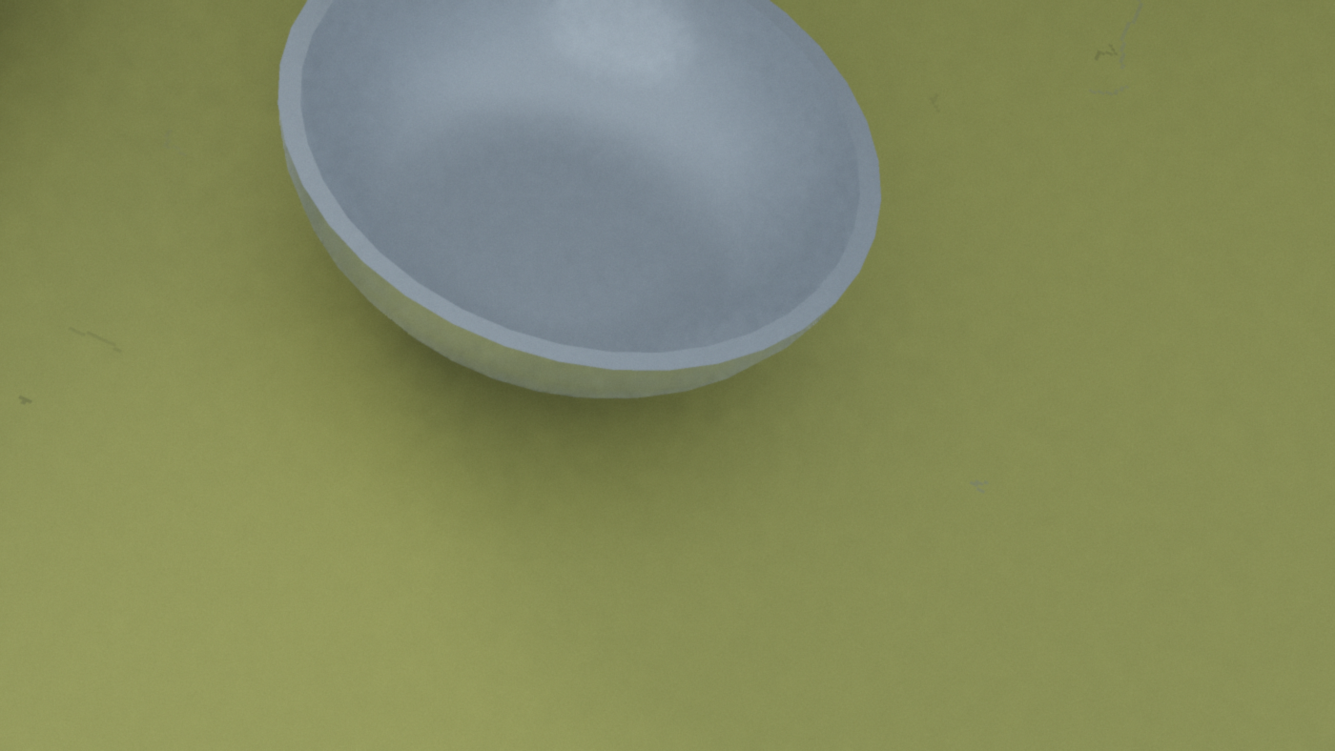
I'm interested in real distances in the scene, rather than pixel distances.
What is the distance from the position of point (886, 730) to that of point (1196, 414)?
3.14 inches

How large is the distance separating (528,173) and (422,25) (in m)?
0.03

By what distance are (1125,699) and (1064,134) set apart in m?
0.10

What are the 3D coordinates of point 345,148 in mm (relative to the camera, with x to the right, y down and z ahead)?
(-44, -31, 614)

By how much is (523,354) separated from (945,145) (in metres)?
0.10

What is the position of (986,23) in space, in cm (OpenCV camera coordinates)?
(4.8, -5.3, 67.6)

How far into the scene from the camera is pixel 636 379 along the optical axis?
1.910 ft

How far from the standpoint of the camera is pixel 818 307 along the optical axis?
0.59 metres

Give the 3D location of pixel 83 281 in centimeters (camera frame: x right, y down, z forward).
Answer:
(-7.8, -1.3, 59.9)

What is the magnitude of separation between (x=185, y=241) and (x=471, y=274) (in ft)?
0.13

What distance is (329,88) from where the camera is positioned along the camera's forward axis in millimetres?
613

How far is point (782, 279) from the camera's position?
615 millimetres

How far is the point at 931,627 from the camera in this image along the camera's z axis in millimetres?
597

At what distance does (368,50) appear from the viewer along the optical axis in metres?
0.62

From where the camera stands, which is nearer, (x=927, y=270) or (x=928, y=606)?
(x=928, y=606)

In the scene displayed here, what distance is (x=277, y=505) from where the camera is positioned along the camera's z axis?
0.58 m

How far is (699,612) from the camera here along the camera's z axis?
58.9cm

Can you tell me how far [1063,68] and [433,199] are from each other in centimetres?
10.9

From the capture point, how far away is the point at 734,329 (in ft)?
2.00
